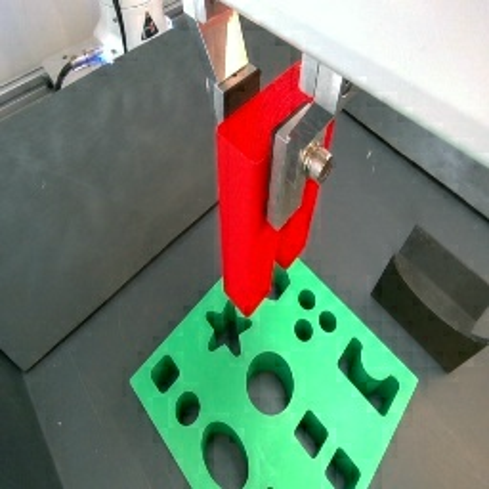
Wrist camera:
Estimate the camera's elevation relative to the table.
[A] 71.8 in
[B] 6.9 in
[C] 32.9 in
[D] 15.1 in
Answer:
[D] 15.1 in
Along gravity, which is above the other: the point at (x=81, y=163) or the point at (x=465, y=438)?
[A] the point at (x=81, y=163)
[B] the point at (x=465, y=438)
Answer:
[A] the point at (x=81, y=163)
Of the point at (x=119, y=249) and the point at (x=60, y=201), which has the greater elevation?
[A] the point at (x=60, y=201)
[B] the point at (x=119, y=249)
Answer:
[A] the point at (x=60, y=201)
